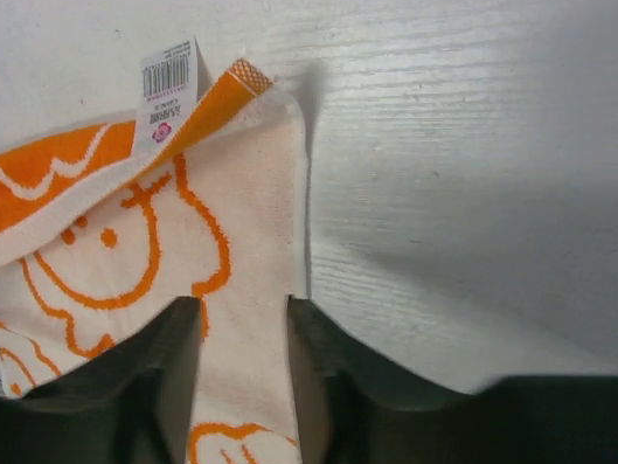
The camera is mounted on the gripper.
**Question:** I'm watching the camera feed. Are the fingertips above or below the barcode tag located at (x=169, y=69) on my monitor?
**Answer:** below

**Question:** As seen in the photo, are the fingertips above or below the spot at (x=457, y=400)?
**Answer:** above

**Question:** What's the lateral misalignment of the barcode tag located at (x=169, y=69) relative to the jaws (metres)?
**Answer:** 0.028 to the left

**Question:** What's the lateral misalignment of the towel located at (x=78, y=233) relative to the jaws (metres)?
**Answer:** 0.087 to the left

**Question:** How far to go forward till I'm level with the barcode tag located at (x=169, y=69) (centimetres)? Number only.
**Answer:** 9.6

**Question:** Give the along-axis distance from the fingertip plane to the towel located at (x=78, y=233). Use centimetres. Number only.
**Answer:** 8.4

